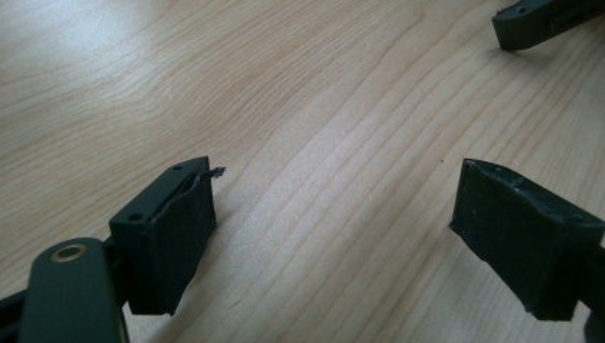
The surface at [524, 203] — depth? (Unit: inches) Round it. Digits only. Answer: 3
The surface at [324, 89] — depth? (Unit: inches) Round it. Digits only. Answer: 5
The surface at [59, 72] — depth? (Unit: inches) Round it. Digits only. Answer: 5
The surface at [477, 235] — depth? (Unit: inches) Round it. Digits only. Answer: 3
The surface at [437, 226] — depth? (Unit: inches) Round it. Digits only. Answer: 4
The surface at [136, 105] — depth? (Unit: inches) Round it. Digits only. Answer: 5
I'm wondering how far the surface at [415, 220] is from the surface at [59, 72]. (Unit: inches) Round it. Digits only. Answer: 6
